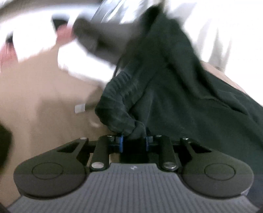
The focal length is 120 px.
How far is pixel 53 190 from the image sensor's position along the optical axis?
4.0cm

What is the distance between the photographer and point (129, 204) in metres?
0.040

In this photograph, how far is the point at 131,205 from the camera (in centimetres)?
4.0

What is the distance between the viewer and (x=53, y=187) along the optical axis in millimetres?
42

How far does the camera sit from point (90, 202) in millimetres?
40

